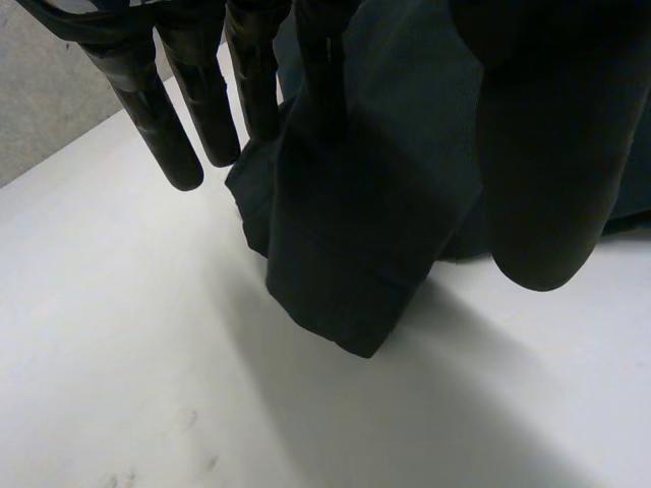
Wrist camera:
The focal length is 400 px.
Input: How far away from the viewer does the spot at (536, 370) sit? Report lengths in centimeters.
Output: 15.8
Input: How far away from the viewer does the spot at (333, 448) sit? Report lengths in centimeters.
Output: 16.0
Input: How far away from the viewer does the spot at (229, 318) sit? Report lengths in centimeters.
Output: 21.6
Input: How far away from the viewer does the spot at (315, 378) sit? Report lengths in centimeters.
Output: 18.0
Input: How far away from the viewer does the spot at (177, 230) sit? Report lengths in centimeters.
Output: 29.2
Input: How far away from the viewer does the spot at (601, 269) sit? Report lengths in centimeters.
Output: 17.7
